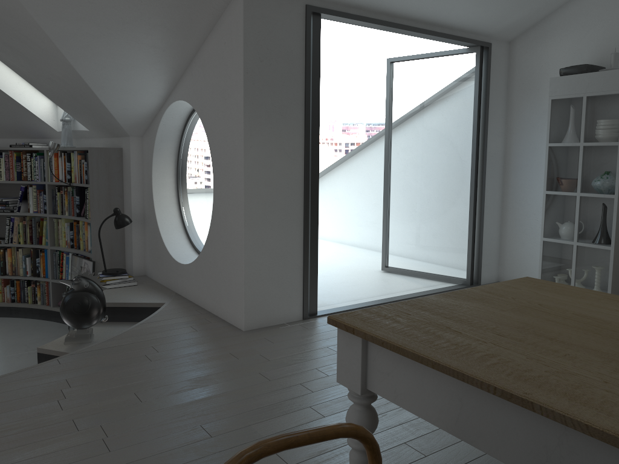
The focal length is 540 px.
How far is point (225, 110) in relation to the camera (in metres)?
3.99

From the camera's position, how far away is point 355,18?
4.24m

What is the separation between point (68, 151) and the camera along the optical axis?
6226 millimetres

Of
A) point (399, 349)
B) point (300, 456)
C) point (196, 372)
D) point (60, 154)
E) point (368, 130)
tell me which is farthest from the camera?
point (368, 130)

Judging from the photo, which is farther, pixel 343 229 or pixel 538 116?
pixel 343 229

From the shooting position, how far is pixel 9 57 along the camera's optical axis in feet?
16.0

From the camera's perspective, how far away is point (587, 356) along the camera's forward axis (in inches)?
50.7

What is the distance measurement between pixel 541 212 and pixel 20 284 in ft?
19.6

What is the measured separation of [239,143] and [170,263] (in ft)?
5.93

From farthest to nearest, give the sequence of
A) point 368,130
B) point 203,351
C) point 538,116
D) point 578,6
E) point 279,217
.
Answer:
point 368,130 → point 538,116 → point 578,6 → point 279,217 → point 203,351

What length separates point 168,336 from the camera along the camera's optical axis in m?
3.81

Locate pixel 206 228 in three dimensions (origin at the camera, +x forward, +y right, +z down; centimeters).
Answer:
(2023, -389, 48)

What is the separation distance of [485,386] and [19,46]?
457cm

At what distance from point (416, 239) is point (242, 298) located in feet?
75.9

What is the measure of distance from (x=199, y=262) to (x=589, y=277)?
23.2m

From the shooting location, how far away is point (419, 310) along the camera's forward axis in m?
1.67

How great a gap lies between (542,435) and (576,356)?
289 mm

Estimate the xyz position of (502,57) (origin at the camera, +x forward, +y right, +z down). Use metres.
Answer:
(5.35, 1.93, -1.58)

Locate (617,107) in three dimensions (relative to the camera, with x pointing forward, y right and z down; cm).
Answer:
(2296, 1320, -466)

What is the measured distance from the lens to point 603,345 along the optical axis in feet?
4.50

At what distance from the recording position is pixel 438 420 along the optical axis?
131 cm

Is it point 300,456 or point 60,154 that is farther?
point 60,154

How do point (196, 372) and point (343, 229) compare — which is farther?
point (343, 229)
